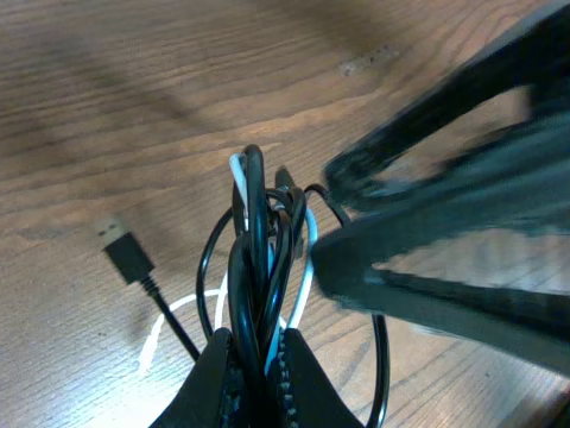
The estimated depth of pixel 151,60 from the camera is 30.4 cm.
From the viewpoint of this photo, the black USB plug @ 124,252 is 27.3 cm away.
The distance from the camera to pixel 170,99 is 30.6 cm.
Relative to the camera, pixel 151,385 sits at a depth of 26.8 cm.
The actual distance between the black USB plug @ 124,252 and pixel 423,407 is close to 30.5 cm.
Ranking pixel 423,407 and pixel 105,183 by depth, the farther comes out as pixel 423,407.
